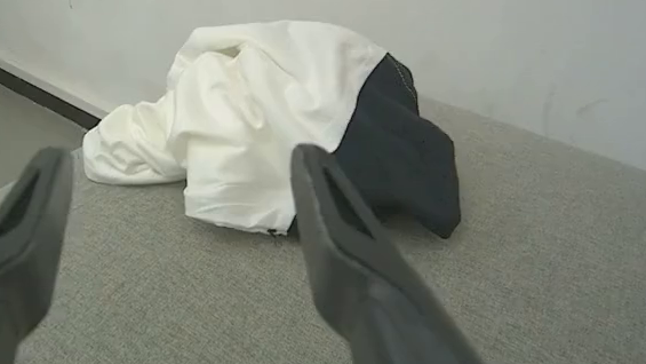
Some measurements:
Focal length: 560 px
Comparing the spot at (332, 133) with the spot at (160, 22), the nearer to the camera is the spot at (332, 133).
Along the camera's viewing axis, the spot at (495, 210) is 40.4 cm out.
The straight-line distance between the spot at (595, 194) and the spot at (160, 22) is 69.6 cm.
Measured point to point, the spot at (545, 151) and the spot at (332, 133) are 23.5 cm apart.
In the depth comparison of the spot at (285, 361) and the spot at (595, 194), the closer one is the spot at (285, 361).
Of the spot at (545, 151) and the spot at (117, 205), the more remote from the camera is the spot at (545, 151).
